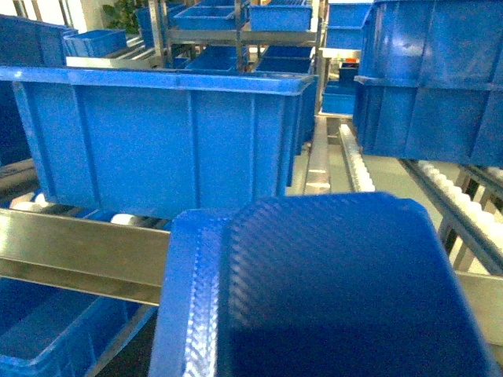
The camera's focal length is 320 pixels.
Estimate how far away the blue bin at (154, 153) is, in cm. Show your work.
True span ≈ 16.6 cm
Endpoints: (153, 216), (157, 72)
Span in the image = sqrt((157 - 153)^2 + (216 - 72)^2) = 144 px
Depth = focal length * true span / span in the image = 320 * 16.6 / 144 = 36.9 cm
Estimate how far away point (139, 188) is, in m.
0.375
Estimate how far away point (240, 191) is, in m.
0.350
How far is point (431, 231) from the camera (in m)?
0.070
